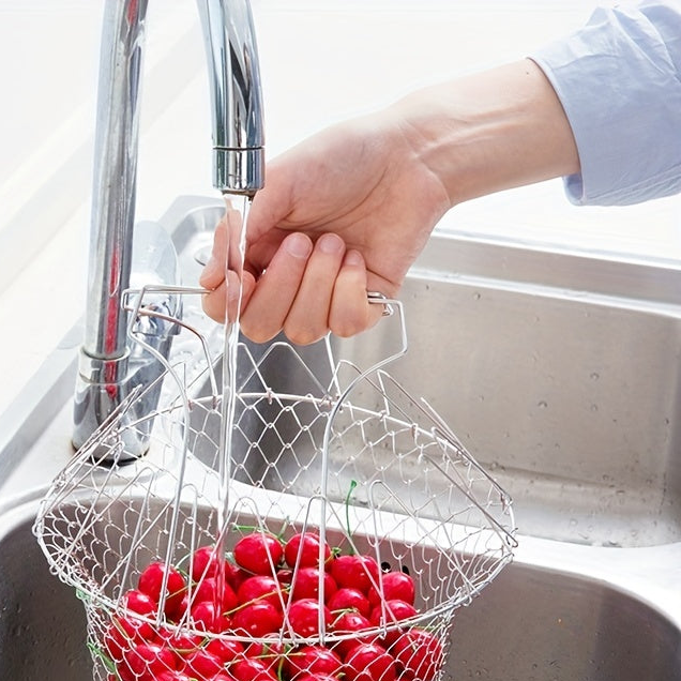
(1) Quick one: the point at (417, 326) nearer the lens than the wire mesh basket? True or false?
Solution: false
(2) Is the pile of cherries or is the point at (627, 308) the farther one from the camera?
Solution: the point at (627, 308)
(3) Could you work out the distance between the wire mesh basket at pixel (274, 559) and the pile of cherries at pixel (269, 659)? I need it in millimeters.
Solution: 77 millimetres
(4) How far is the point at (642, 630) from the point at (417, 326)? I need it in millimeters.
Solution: 342 millimetres
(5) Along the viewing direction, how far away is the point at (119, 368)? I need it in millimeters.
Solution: 934 millimetres
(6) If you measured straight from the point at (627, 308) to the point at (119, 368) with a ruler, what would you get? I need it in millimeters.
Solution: 356 millimetres
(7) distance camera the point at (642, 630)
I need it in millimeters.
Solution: 893 millimetres
